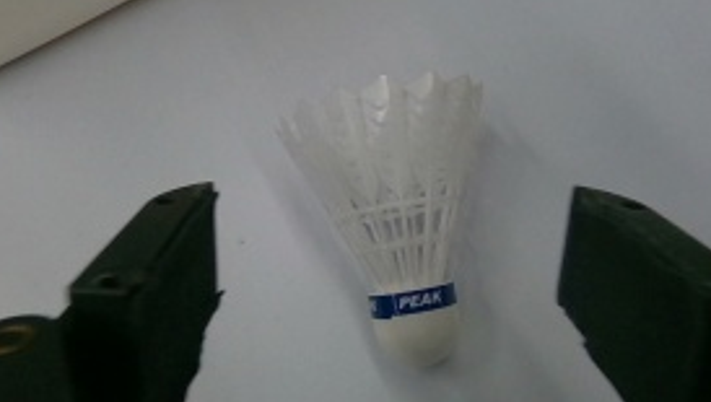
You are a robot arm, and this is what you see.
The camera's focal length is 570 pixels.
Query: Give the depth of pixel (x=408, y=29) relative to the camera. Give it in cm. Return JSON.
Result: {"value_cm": 22.3}
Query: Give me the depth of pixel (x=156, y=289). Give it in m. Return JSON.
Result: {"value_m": 0.072}
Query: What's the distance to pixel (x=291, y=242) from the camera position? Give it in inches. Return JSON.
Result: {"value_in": 7.8}
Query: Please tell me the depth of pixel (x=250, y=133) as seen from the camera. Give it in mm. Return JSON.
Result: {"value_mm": 215}
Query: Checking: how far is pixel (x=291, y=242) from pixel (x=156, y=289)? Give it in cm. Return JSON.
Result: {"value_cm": 12.5}
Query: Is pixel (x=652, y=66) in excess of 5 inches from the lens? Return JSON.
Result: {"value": true}
